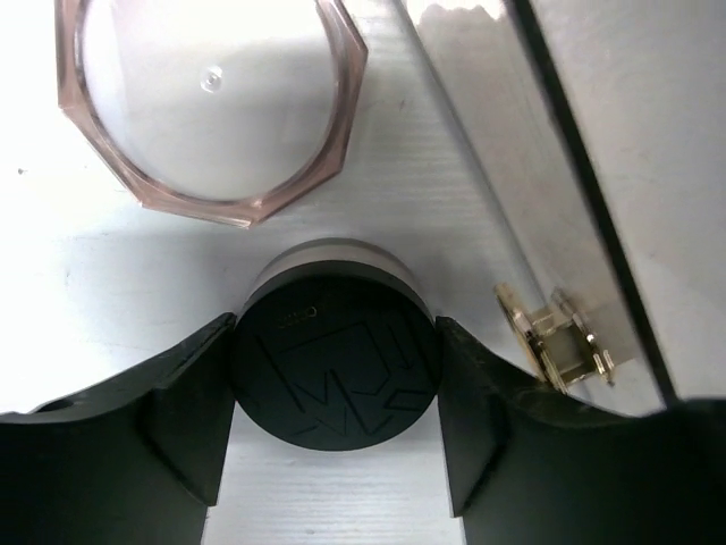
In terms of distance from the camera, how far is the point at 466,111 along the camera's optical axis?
0.125 metres

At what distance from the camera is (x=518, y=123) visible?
0.415 feet

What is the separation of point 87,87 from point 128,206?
0.109 ft

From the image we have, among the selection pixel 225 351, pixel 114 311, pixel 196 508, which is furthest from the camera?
pixel 114 311

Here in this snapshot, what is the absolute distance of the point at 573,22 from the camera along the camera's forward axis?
0.382ft

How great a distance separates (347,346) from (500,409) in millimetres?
53

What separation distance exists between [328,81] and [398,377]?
84 millimetres

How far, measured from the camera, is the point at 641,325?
15.6cm

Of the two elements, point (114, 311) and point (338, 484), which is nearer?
point (114, 311)

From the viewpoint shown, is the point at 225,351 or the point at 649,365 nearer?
the point at 225,351

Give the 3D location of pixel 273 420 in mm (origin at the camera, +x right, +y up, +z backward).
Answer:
(-24, -43, -132)

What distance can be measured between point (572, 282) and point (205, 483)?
0.126 metres

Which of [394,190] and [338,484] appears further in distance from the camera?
[338,484]

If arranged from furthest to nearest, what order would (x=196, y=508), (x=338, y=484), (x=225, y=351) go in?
(x=338, y=484) → (x=225, y=351) → (x=196, y=508)

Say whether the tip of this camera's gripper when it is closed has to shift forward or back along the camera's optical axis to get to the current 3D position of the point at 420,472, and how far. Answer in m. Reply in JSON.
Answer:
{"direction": "forward", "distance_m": 0.033}

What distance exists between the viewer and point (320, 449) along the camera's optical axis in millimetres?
137

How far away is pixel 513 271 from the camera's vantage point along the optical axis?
14.6 centimetres

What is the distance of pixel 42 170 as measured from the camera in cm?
12.8

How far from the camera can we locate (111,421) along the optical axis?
0.067 m

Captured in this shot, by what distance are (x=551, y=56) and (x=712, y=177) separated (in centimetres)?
6.5

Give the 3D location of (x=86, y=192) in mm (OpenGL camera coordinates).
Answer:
(-79, 25, -131)

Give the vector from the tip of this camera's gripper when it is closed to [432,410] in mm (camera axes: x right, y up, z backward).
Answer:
(35, -34, -19)

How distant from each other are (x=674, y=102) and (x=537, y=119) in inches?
1.54

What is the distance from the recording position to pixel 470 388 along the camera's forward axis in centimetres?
9.8

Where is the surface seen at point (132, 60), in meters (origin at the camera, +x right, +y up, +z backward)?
(-0.059, 0.057, -0.117)

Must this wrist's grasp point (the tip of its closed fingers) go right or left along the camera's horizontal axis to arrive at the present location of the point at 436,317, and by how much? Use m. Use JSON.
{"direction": "right", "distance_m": 0.031}

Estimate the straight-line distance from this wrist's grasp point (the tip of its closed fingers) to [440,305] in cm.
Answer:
3.5
